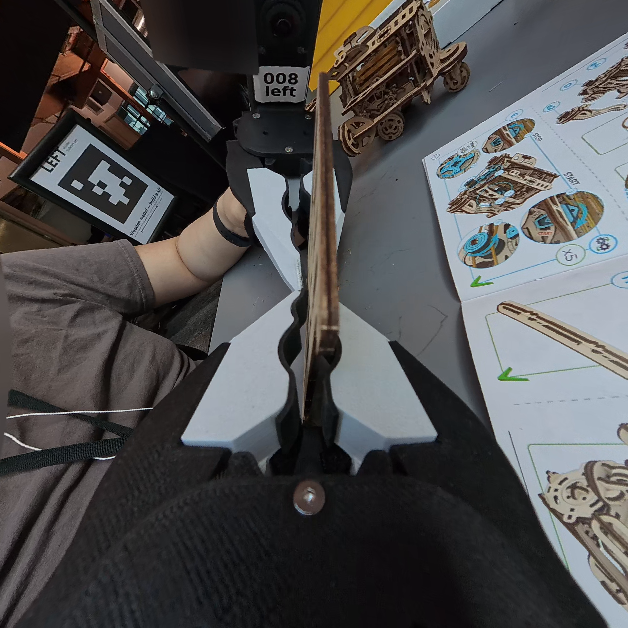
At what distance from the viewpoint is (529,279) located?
0.441 feet

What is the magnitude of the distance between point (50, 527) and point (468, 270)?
15.35 inches

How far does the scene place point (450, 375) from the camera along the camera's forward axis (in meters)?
0.140

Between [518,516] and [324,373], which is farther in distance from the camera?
[324,373]

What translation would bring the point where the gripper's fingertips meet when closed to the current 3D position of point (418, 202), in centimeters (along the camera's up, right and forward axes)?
(7.7, 8.7, 6.0)

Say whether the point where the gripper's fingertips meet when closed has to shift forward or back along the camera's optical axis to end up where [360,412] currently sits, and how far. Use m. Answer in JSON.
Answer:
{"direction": "back", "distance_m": 0.083}

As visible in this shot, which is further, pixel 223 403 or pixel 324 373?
pixel 324 373

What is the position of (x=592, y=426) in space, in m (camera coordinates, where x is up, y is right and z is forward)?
(-0.040, 0.100, 0.095)

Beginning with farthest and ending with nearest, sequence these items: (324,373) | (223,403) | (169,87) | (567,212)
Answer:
(169,87) > (567,212) > (324,373) > (223,403)

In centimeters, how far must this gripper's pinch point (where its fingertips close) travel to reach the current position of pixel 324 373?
6.0

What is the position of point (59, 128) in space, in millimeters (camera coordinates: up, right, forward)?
(459, -631, 653)

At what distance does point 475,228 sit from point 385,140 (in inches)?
7.44

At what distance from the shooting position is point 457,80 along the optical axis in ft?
0.765

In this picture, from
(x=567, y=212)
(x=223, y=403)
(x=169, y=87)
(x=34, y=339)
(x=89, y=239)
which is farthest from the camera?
(x=89, y=239)

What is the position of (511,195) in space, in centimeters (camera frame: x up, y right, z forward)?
(7.0, 11.6, 15.5)

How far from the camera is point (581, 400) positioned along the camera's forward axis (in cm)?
9.9

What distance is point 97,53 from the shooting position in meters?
4.695

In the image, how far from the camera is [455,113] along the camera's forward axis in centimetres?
23.3

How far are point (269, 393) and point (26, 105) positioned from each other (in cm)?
643.0

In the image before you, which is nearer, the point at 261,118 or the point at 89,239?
the point at 261,118

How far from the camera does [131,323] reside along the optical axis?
404 mm

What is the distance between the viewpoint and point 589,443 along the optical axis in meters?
0.094

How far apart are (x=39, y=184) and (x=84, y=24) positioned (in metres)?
1.221

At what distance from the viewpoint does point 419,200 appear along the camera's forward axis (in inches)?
8.39

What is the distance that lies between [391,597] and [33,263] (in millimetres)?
484

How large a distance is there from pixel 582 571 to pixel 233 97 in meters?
0.954

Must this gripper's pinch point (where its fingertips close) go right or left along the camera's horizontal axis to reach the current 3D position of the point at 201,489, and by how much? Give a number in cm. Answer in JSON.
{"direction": "left", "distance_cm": 2.0}
